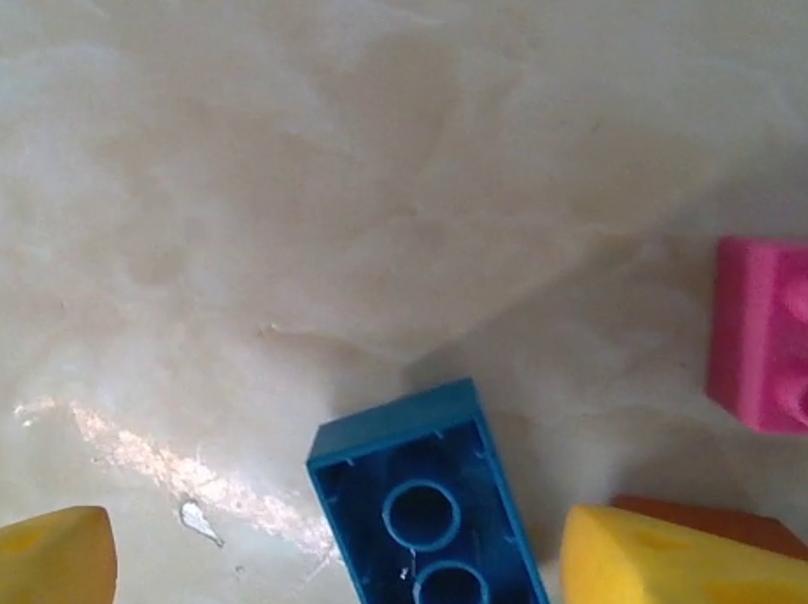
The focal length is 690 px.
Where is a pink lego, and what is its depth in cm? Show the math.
Location: (807, 335)
Endpoints: (800, 435), (807, 245)
Apparent size = sqrt((807 - 800)^2 + (435 - 245)^2) = 190 px
True size ≈ 3.2 cm
Distance from the camera = focal length * true size / apparent size = 690 * 3.2 / 190 = 11.6 cm
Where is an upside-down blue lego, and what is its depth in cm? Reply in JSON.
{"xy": [440, 590], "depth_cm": 12.5}
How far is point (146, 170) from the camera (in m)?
0.14
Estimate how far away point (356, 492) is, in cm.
12.6
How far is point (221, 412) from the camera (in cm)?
14.4
